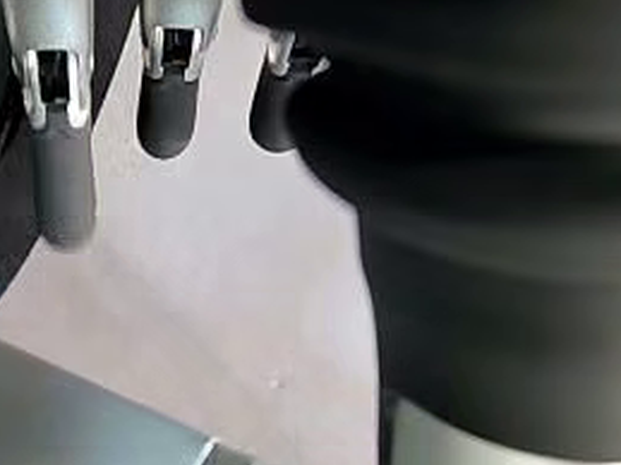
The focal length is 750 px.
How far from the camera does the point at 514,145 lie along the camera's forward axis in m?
0.055

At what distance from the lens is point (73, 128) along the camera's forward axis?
0.501 feet

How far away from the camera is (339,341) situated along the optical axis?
78.2 cm

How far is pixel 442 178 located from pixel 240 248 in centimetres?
78.1

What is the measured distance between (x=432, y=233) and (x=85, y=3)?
9.6 cm

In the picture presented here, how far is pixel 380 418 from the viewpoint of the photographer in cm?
7.7

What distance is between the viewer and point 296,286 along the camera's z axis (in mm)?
811

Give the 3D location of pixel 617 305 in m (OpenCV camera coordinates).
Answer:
(0.021, 0.005, 0.057)

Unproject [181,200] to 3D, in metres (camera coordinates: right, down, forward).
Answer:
(-0.149, -0.038, 0.864)

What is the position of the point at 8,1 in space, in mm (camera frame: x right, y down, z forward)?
(-54, -42, 132)

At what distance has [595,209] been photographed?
0.053 metres

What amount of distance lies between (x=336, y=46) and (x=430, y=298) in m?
0.021

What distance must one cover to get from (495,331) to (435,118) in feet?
0.056

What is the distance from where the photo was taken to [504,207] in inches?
2.17

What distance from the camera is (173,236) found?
844mm

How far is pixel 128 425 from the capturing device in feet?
0.800

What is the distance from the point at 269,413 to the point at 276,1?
72.0cm
